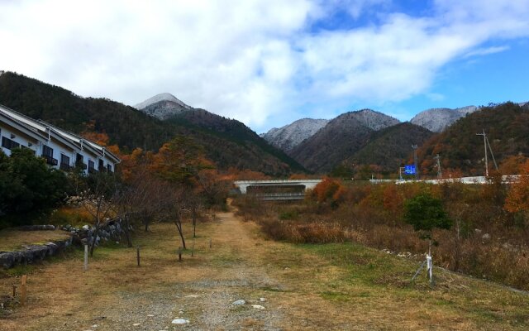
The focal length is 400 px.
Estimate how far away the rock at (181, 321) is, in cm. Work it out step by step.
Endpoints: (171, 321), (189, 321)
Physical span ≈ 29.4 cm
Span in pixels = 189 - 171 = 18 px
Distance = focal length * physical span / span in pixels = 400 * 29.4 / 18 = 653.3 cm
